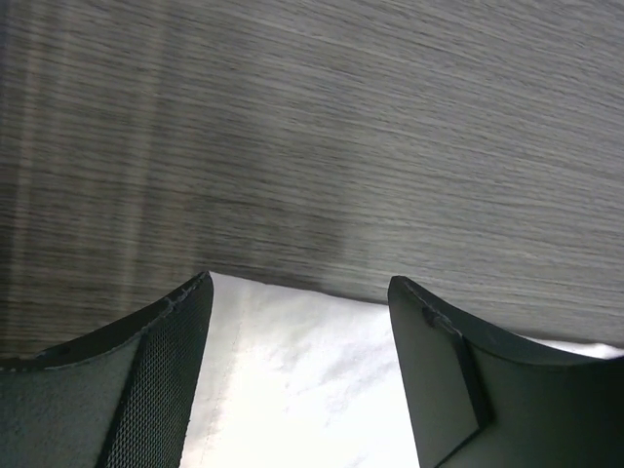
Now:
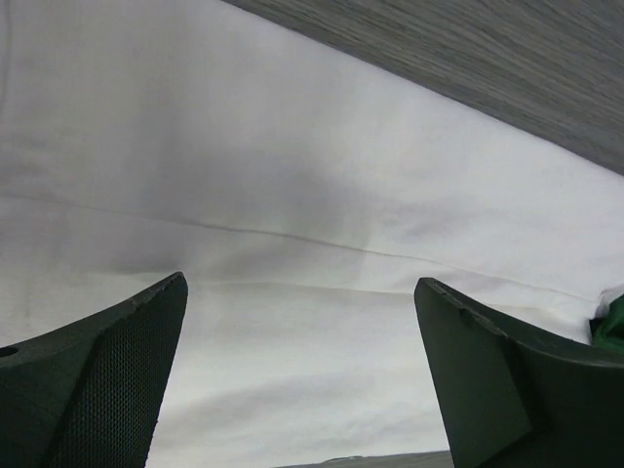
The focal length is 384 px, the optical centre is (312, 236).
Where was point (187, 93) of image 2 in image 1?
out of view
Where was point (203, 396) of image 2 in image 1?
out of view
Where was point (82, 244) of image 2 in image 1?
out of view
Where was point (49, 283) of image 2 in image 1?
out of view
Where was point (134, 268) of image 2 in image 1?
out of view
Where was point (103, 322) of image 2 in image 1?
on the gripper
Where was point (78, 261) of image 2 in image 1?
out of view
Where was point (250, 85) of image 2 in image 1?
out of view
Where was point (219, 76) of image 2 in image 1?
out of view
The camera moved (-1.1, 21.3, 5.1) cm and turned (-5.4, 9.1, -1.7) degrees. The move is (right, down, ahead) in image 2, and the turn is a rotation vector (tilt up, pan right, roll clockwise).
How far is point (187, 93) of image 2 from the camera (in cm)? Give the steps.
Same point in image 1: out of view, so can't triangulate
Depth ≈ 15.7 cm
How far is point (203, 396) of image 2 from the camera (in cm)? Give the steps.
Same point in image 1: out of view, so can't triangulate
Depth ≈ 19.6 cm
